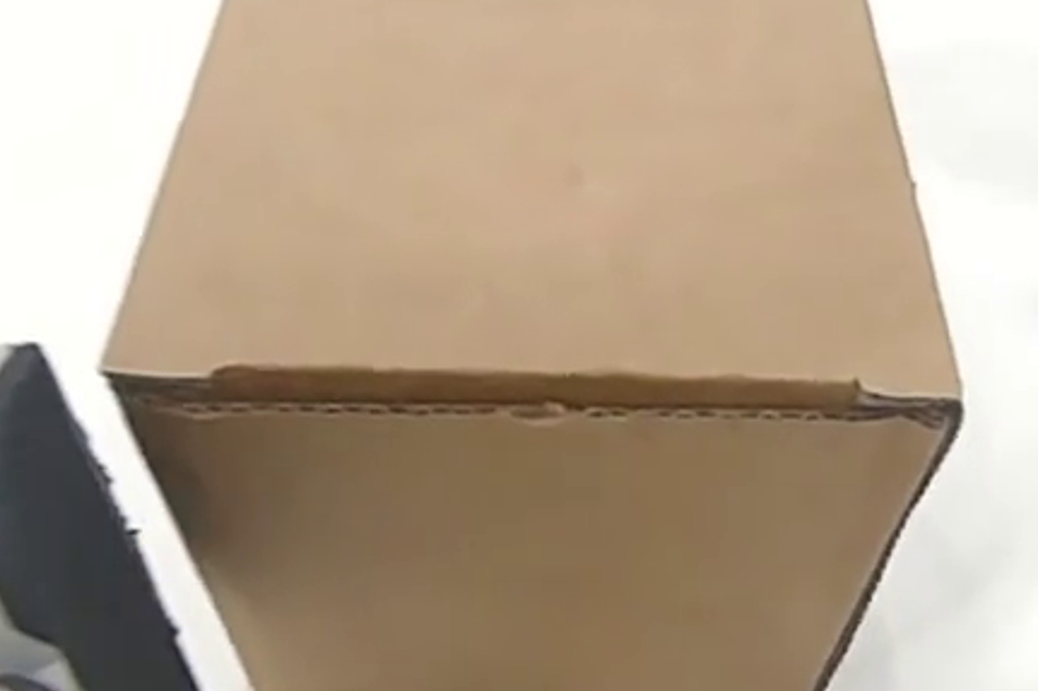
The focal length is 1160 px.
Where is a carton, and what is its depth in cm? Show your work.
Location: (523, 345)
Endpoints: (118, 308), (951, 335)
Size in pixels = √((951 − 118)² + (335 − 308)²) = 833 px
Real size ≈ 8.3 cm
Distance = focal length × real size ÷ size in pixels = 1160 × 8.3 ÷ 833 = 11.6 cm
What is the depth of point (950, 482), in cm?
20.7
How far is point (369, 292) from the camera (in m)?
0.12
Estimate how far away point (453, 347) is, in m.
0.11
